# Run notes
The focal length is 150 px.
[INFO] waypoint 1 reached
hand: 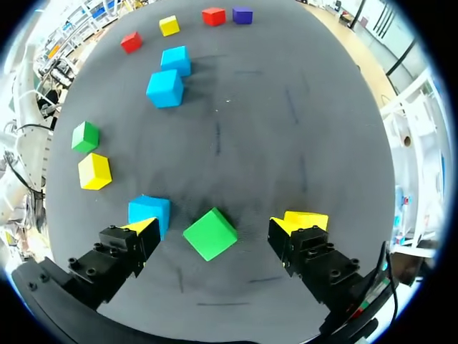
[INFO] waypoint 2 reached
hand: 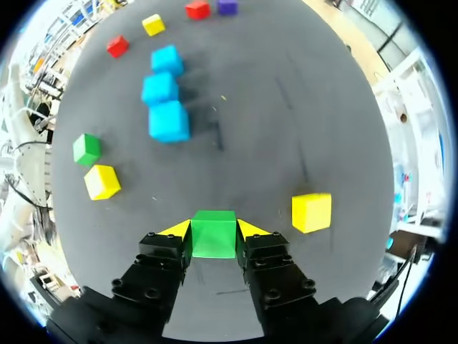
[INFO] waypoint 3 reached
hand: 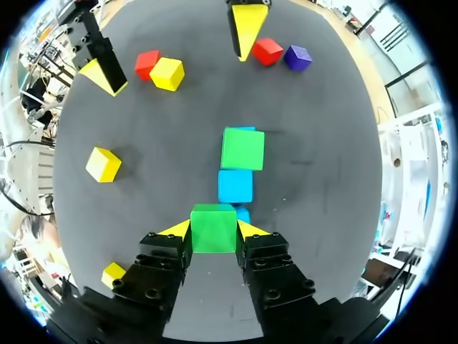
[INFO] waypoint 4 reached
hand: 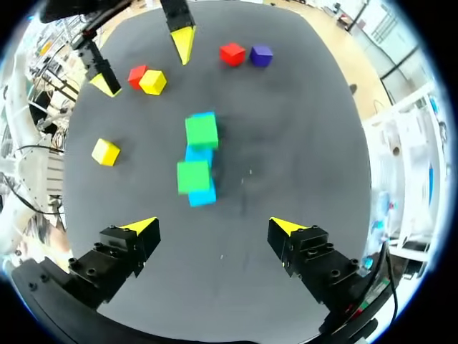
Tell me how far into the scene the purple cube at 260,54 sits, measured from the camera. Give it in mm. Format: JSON {"value_mm": 198}
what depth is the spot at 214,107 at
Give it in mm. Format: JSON {"value_mm": 215}
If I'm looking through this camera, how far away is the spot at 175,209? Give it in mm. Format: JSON {"value_mm": 196}
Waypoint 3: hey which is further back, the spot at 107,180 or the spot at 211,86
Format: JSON {"value": "spot at 211,86"}
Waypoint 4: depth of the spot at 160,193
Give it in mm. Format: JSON {"value_mm": 199}
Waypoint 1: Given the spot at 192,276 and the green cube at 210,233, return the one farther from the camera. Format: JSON {"value": "spot at 192,276"}
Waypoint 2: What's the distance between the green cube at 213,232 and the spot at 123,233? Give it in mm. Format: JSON {"value_mm": 137}
